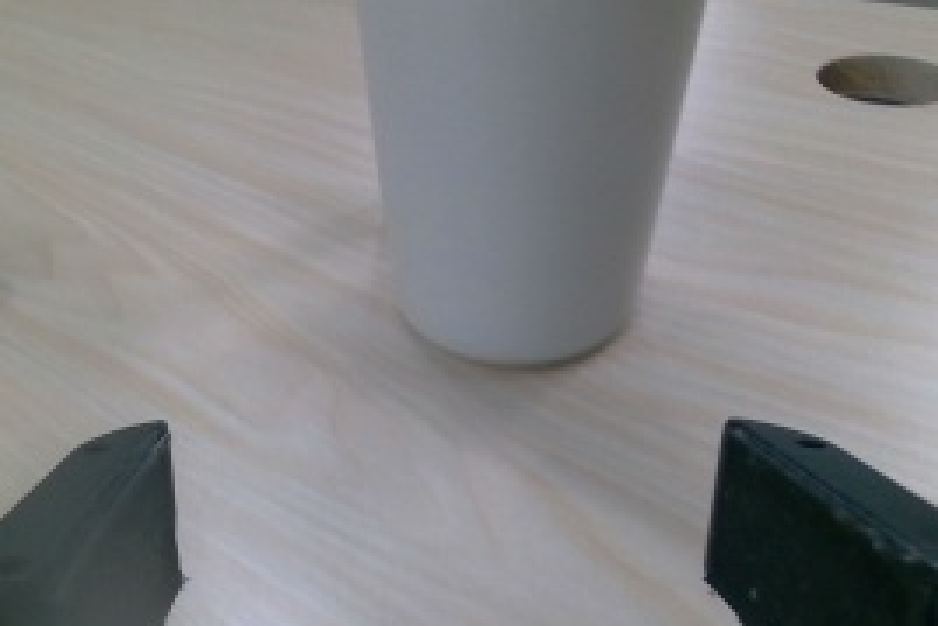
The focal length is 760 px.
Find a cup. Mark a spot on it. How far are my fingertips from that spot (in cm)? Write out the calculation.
Where the fingertips would meet: pixel (437, 463), depth ≈ 11.2 cm
Cup: pixel (523, 89), depth ≈ 14.7 cm
Ahead = object depth - fingertip depth = 14.7 - 11.2 = 3.5 cm
Right of the fingertips ≈ 1.9 cm
Down from the fingertips ≈ -7.0 cm
Distance = sqrt(ahead^2 + right^2 + down^2) = sqrt(3.5^2 + 1.9^2 + (-7.0)^2) = 8.1 cm
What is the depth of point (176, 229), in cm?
27.5
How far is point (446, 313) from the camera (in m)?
0.198
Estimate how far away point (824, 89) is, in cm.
30.5
